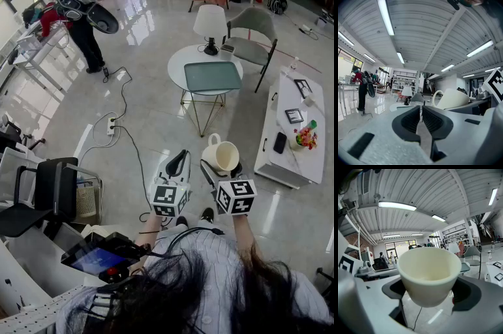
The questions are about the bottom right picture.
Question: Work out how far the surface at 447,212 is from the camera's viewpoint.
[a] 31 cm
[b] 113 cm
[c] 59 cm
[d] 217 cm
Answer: d

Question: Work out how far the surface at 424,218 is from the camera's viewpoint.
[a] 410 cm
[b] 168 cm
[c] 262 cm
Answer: c

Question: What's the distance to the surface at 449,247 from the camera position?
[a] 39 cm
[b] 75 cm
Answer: b

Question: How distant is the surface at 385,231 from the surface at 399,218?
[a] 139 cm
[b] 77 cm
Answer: a

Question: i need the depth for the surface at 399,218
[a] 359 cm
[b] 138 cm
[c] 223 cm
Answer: c

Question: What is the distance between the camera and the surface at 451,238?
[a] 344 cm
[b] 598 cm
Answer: a

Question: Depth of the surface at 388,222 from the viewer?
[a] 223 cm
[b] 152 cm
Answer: a

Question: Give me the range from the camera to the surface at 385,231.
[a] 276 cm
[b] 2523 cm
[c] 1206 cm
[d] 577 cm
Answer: a

